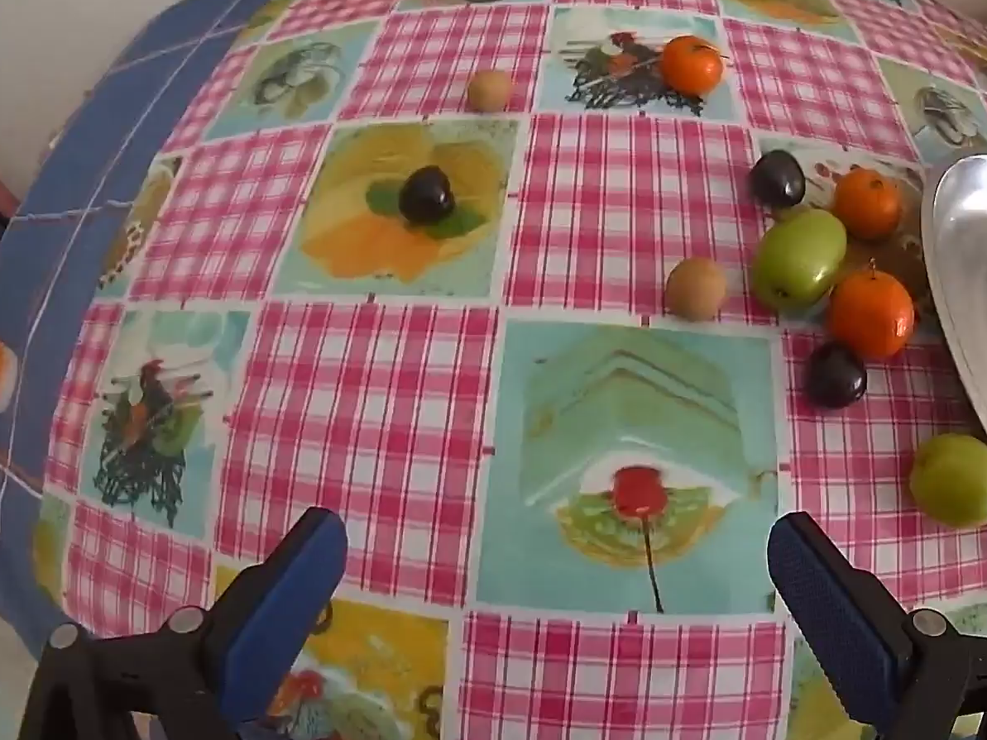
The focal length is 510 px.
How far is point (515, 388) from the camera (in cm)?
20.2
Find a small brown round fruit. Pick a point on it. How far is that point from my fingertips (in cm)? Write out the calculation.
Where the fingertips would meet: at (552, 495), depth ≈ 13.1 cm
Small brown round fruit: at (698, 286), depth ≈ 19.4 cm
Ahead = object depth - fingertip depth = 19.4 - 13.1 = 6.3 cm
Right of the fingertips ≈ 5.7 cm
Down from the fingertips ≈ -6.5 cm
Total distance = sqrt(ahead^2 + right^2 + down^2) = sqrt(6.3^2 + 5.7^2 + (-6.5)^2) = 10.7 cm
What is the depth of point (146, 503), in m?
0.188
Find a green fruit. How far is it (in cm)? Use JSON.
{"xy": [960, 480], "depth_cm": 14.9}
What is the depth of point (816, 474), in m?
0.184
